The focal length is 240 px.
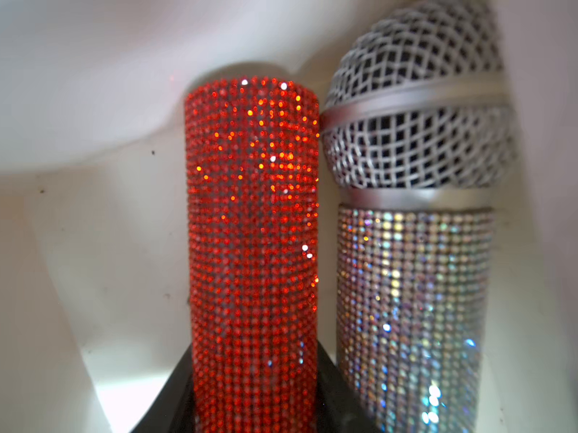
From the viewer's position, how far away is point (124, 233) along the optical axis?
0.261ft

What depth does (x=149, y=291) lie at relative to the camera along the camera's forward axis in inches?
3.31

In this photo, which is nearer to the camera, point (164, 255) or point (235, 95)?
point (235, 95)

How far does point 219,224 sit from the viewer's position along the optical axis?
0.06m

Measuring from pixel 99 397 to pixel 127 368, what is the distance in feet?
0.05

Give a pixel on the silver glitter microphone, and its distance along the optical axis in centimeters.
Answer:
[415, 263], 6.4 centimeters

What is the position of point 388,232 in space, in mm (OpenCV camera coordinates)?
(25, 4, 65)

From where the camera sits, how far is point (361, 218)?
69mm

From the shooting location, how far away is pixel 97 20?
3.9cm

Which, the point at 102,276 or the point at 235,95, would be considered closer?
the point at 235,95

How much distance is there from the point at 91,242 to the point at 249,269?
0.06 meters

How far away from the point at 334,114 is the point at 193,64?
0.124 feet

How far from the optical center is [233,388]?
0.06 metres

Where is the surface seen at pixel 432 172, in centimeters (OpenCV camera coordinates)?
(3.3, -1.0, 6.1)

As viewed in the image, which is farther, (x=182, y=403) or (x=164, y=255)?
(x=164, y=255)

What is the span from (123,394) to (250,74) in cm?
11.7

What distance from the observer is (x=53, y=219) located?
2.92 inches

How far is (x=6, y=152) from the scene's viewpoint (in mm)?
55

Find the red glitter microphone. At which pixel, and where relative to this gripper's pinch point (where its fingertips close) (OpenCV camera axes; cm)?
(253, 225), offset (0.2, -4.8, -3.5)
